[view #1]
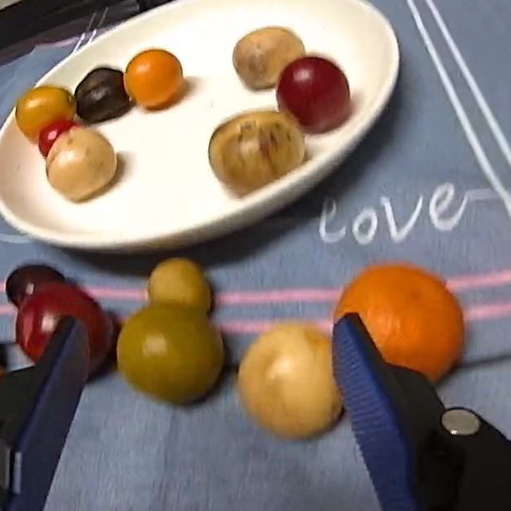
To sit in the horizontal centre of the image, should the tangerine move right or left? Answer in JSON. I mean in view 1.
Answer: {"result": "right"}
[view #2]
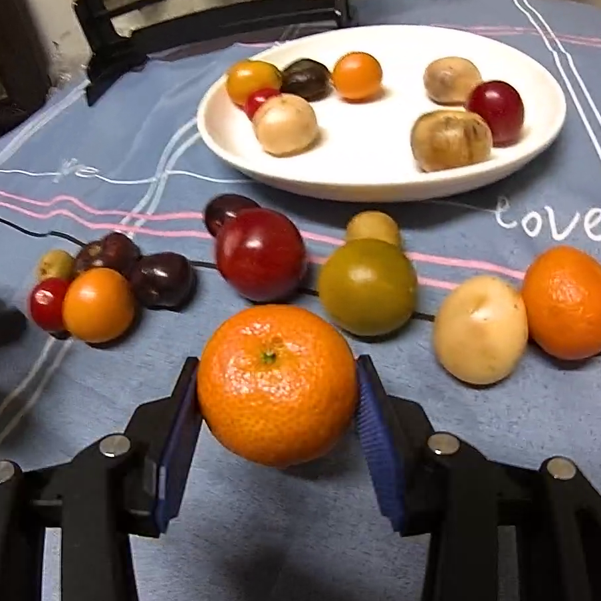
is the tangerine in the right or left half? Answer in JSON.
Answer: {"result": "left"}
